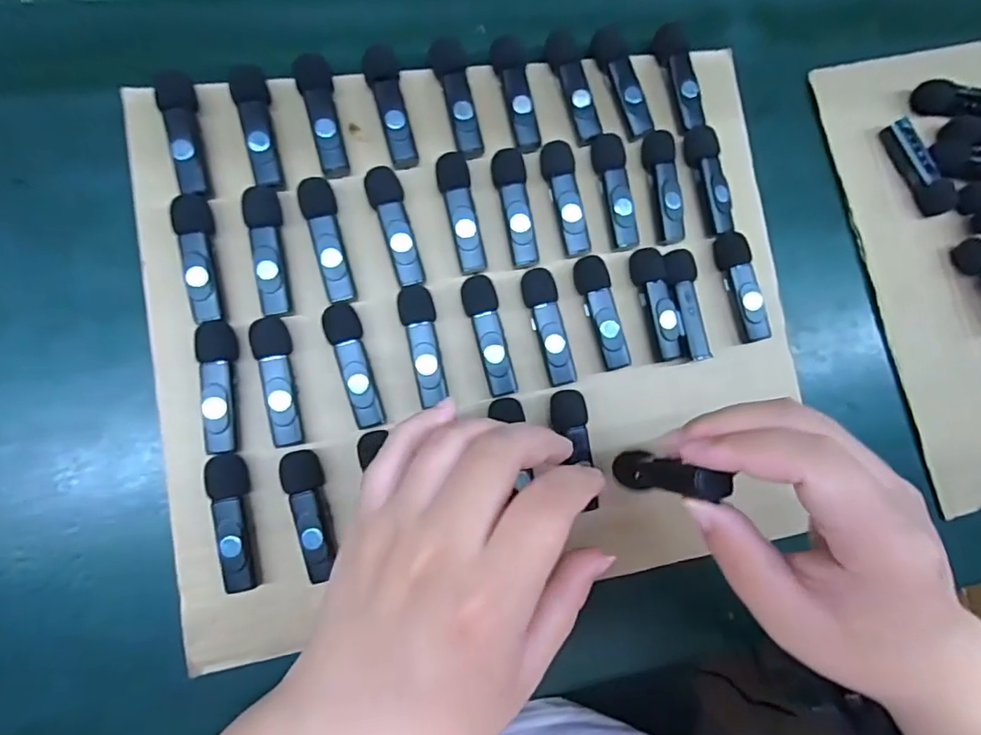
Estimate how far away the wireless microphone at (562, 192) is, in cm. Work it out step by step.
Edges: (553, 141), (575, 256)
Real size across the line of sight: about 6.6 cm
Size in the image = sqrt((575 - 553)^2 + (256 - 141)^2) = 117 px
Focal length: about 550 px
Depth = focal length * real size / size in the image = 550 * 6.6 / 117 = 31.0 cm
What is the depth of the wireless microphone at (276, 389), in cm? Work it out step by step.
Edges: (265, 317), (295, 445)
Real size across the line of sight: about 6.6 cm
Size in the image = sqrt((295 - 265)^2 + (445 - 317)^2) = 131 px
Depth = focal length * real size / size in the image = 550 * 6.6 / 131 = 27.7 cm
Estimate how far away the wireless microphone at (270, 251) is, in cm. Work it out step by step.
Edges: (257, 186), (279, 315)
Real size across the line of sight: about 6.7 cm
Size in the image = sqrt((279 - 257)^2 + (315 - 186)^2) = 131 px
Depth = focal length * real size / size in the image = 550 * 6.7 / 131 = 28.1 cm
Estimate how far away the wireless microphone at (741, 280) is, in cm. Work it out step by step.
Edges: (725, 232), (756, 341)
Real size across the line of sight: about 6.6 cm
Size in the image = sqrt((756 - 725)^2 + (341 - 232)^2) = 113 px
Depth = focal length * real size / size in the image = 550 * 6.6 / 113 = 32.1 cm
